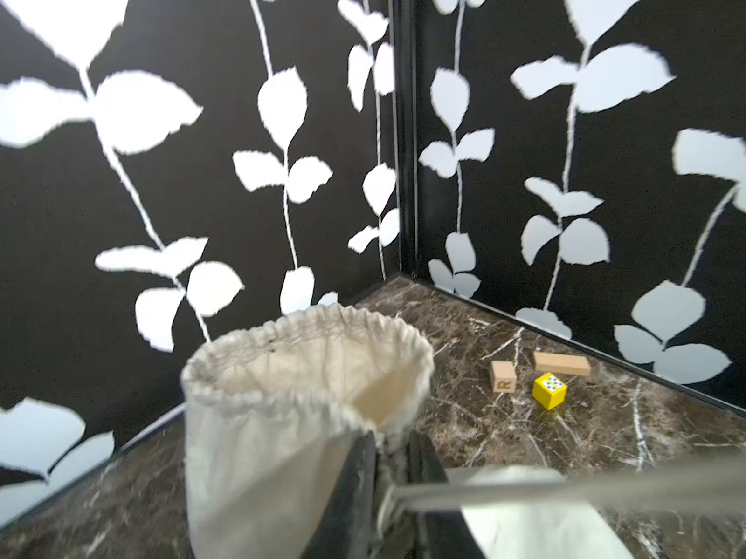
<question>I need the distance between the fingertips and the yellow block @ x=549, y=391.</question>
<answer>~39.9 cm</answer>
